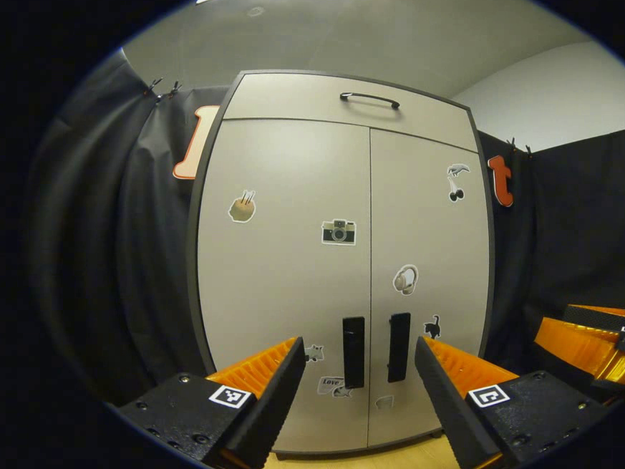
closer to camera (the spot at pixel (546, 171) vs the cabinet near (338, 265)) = the cabinet near (338, 265)
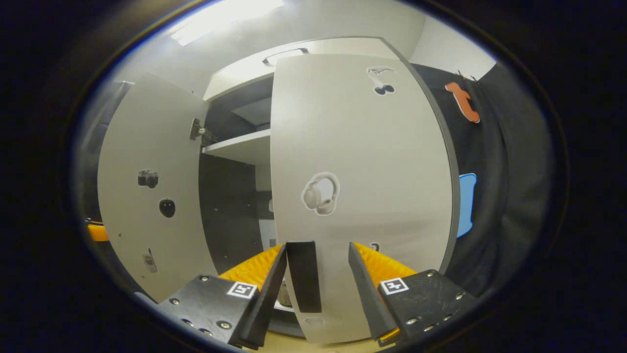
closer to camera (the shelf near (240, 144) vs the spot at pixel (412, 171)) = the spot at pixel (412, 171)
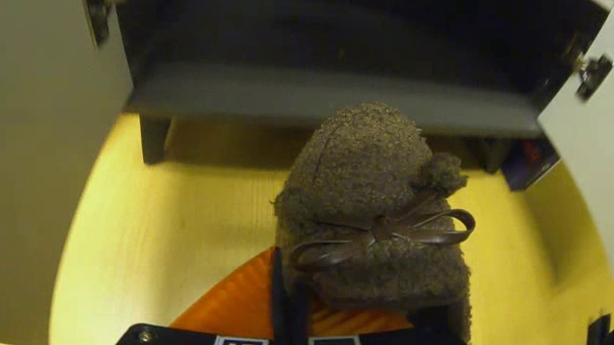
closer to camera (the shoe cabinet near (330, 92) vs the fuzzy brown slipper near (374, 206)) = the fuzzy brown slipper
